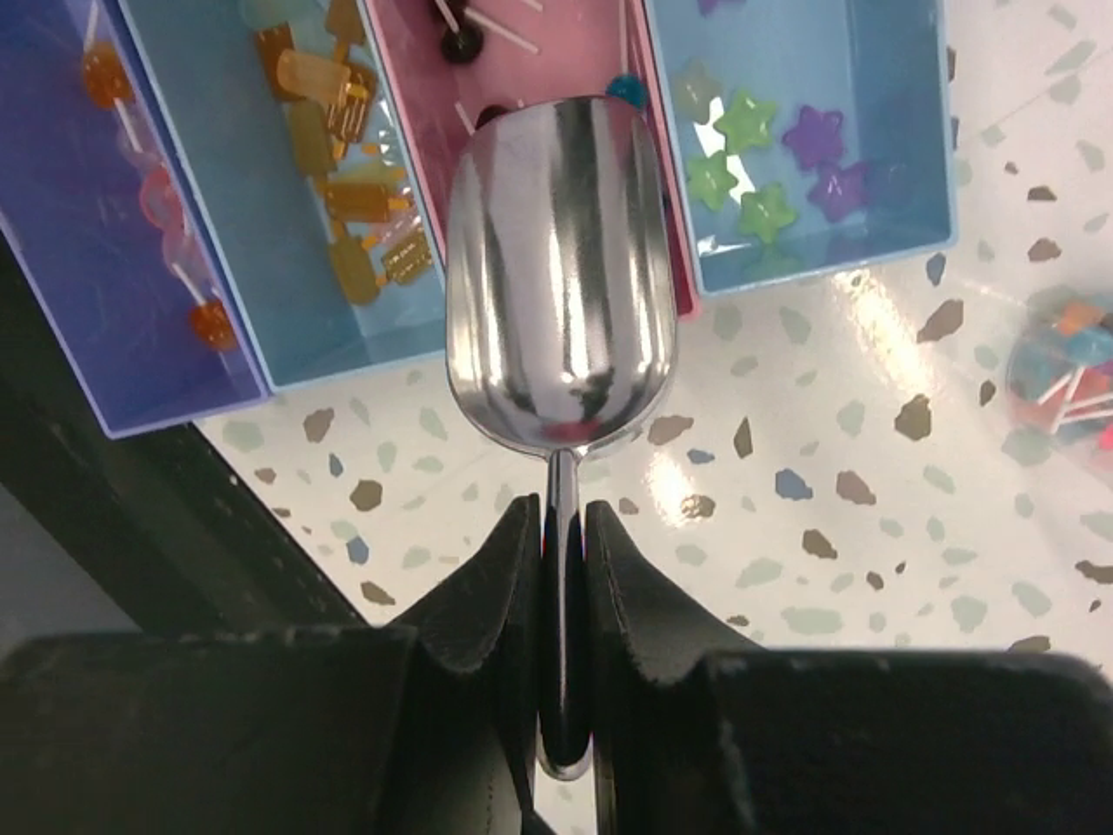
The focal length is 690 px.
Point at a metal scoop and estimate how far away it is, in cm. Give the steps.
Location: (562, 308)
Opposite edges: (561, 101), (561, 778)
Apparent size = 778 - 101 = 677 px
Actual size ~ 13.3 cm
Distance from the camera = focal length * actual size / apparent size = 690 * 13.3 / 677 = 13.6 cm
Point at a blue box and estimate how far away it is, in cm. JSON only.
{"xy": [866, 60], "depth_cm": 23.0}
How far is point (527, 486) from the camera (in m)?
0.32
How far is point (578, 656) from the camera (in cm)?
11.4
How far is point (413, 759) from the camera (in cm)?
4.2
